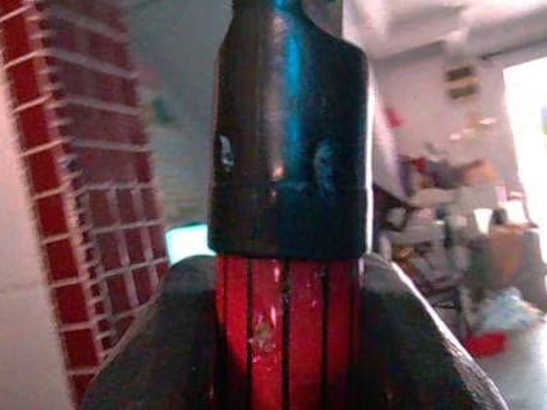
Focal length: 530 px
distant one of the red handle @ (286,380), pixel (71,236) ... pixel (71,236)
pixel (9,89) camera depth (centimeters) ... 56.2
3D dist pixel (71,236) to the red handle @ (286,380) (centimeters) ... 52.1
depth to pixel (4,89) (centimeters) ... 56.8
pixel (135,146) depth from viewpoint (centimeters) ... 62.4
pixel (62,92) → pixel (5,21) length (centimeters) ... 10.4
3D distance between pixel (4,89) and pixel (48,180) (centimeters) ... 11.8
